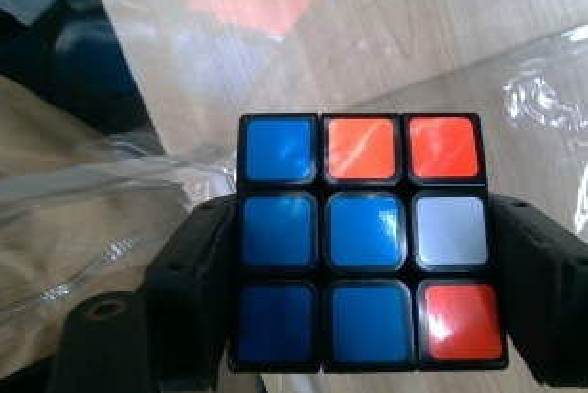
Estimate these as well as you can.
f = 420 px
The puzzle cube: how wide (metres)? 0.054
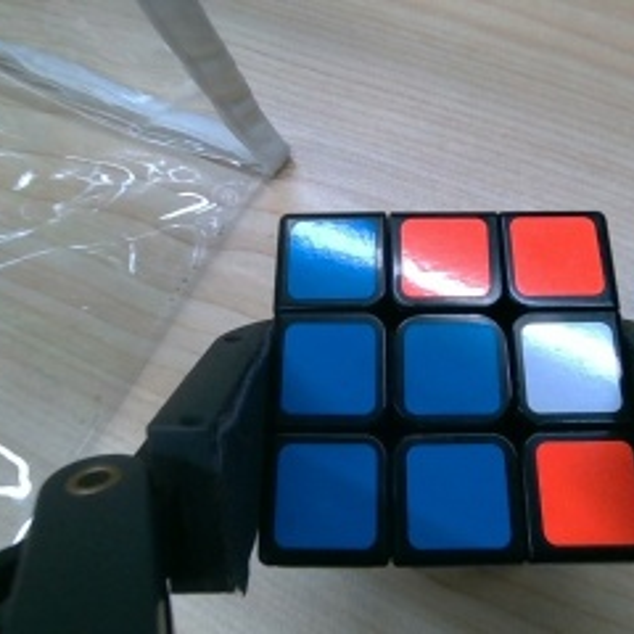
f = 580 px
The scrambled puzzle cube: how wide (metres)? 0.054
